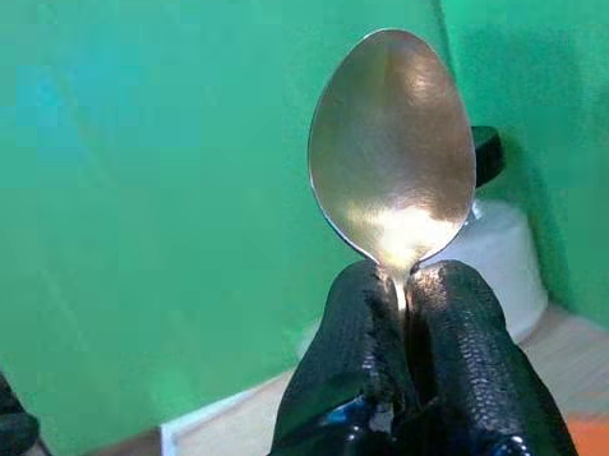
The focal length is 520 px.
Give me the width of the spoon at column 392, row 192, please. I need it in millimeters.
The spoon at column 392, row 192: about 42mm.

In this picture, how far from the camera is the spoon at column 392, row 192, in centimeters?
Depth: 11.8cm.

